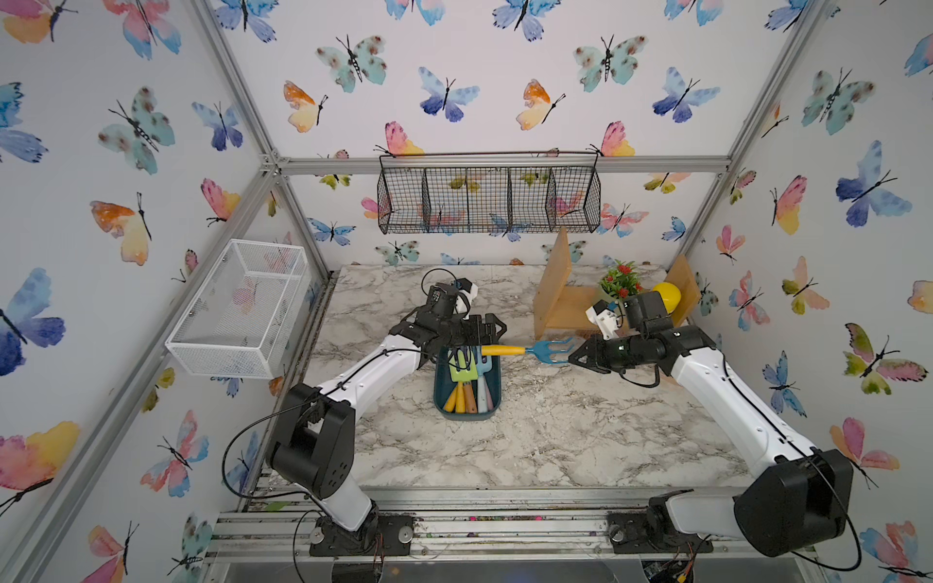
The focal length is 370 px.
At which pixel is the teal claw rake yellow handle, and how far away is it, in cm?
(460, 390), 91.9 cm
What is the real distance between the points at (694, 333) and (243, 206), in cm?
94.7
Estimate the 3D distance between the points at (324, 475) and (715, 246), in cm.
111.7
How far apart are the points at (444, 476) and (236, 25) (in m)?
1.043
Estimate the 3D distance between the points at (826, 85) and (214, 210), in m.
1.263
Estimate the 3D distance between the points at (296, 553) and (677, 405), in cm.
92.4
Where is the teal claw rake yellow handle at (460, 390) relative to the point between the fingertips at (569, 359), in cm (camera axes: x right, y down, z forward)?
-24.6, 9.5, 11.9
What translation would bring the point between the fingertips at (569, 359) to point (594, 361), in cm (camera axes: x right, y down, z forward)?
2.1, -1.1, -10.9
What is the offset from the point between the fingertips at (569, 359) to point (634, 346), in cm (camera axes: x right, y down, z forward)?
8.5, -4.2, -13.7
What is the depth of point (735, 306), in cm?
97.0
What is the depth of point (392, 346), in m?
0.596
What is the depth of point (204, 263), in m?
0.708
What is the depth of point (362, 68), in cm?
80.5
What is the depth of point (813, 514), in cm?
42.7
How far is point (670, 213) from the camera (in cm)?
109.7
